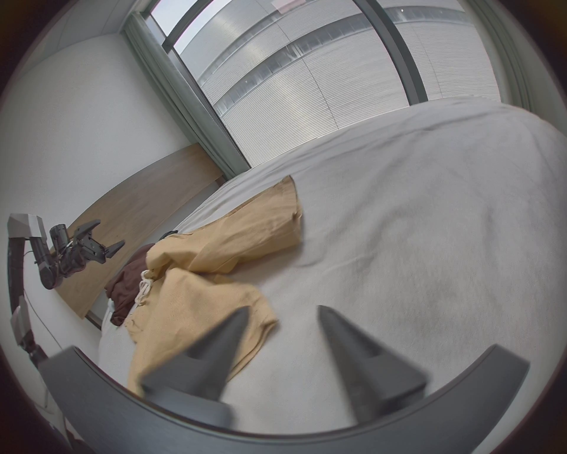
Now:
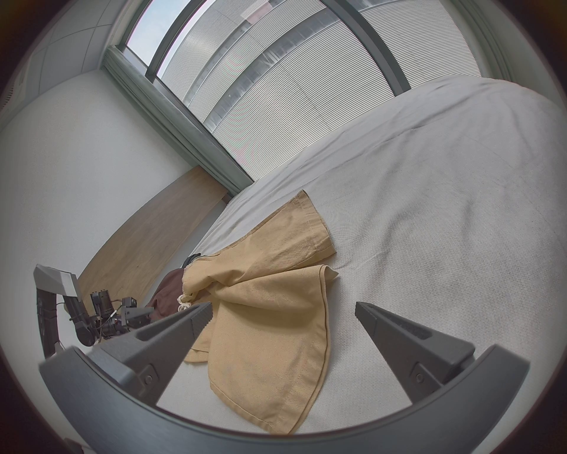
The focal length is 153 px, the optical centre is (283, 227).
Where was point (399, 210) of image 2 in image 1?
[397, 206]
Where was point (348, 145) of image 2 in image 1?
[351, 140]
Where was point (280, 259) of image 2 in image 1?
[231, 242]
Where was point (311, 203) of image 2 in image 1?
[293, 190]
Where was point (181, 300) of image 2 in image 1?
[144, 275]
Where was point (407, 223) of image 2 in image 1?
[405, 222]
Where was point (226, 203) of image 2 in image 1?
[219, 185]
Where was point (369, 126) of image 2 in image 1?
[377, 126]
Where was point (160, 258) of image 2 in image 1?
[141, 231]
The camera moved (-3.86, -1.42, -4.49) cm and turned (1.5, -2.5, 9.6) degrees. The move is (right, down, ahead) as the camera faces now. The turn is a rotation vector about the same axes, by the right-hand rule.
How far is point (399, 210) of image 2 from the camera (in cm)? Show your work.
In image 1: (397, 206)
Lens distortion: too large to triangulate
Depth: about 16.7 cm
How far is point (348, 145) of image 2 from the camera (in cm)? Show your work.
In image 1: (351, 140)
Lens distortion: too large to triangulate
Depth: about 45.8 cm
